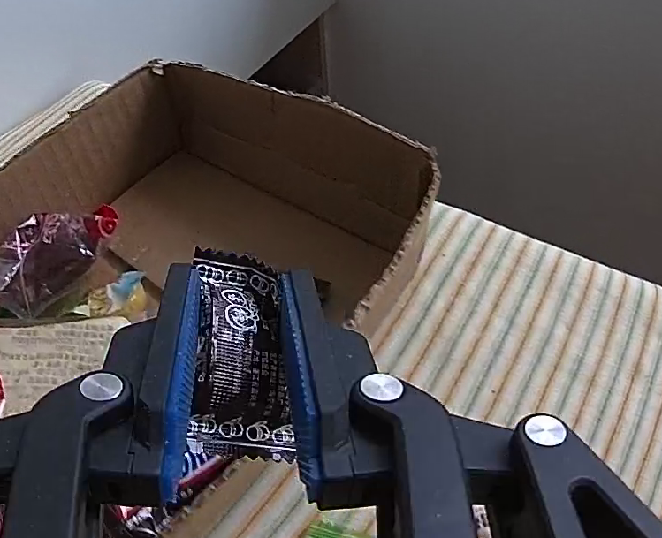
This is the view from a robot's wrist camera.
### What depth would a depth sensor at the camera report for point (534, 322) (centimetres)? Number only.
23.1

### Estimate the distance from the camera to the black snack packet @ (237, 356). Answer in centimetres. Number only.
10.6

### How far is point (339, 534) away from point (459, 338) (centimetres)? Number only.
9.4

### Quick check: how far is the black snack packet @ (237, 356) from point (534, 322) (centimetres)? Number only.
16.5

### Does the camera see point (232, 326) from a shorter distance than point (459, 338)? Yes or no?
Yes

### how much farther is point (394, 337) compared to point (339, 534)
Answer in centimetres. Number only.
5.0

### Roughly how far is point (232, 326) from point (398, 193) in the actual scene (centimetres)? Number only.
13.6

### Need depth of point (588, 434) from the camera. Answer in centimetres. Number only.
20.0

